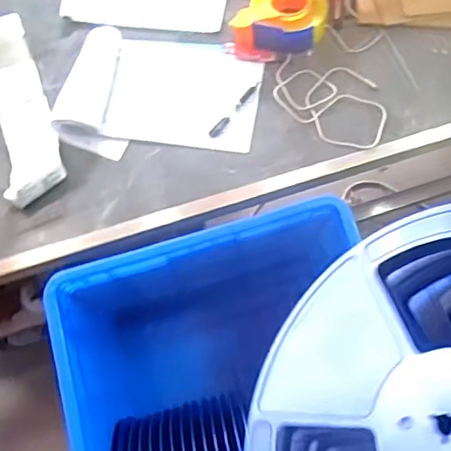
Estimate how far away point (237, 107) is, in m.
0.987
